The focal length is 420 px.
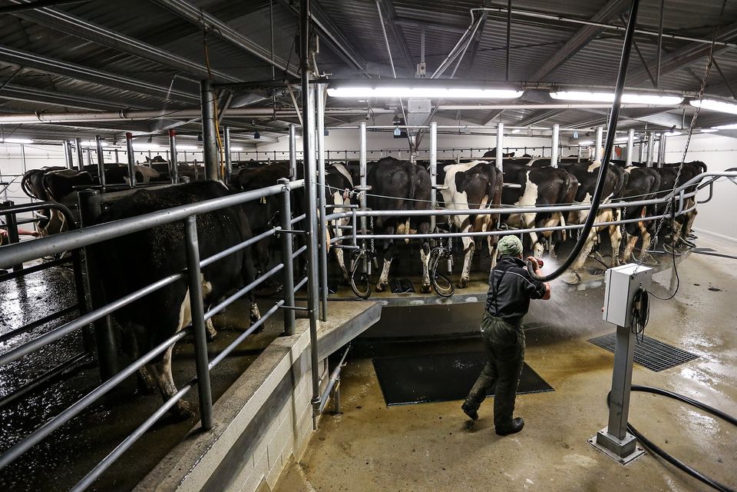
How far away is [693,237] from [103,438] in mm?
13167

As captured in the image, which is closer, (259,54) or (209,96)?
(209,96)

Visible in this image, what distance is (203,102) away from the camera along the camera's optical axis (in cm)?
521

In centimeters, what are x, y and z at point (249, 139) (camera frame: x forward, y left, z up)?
(2036, 576, 513)

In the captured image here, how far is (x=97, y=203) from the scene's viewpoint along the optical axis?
2365 mm

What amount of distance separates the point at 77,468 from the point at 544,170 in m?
7.03

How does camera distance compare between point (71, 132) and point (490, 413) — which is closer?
point (490, 413)

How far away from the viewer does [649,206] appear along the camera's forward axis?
29.7 feet

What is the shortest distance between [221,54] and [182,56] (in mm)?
823

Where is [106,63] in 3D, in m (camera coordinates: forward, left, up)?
(6.77, 4.21, 2.92)

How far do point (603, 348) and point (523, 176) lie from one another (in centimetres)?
302

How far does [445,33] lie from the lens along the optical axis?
7.49 m

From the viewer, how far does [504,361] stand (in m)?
3.68

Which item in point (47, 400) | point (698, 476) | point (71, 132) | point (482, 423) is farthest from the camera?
point (71, 132)

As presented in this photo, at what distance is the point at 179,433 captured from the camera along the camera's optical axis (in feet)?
7.25

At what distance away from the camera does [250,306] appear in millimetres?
4035

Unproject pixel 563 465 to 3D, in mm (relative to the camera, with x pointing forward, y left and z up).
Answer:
(3295, -1520, -1712)

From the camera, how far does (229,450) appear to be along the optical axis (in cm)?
225

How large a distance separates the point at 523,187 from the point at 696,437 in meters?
4.36

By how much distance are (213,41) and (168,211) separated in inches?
238

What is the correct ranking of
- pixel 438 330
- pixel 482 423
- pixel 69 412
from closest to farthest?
pixel 69 412, pixel 482 423, pixel 438 330

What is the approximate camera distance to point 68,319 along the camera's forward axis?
12.7ft

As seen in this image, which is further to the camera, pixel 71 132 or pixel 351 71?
pixel 71 132
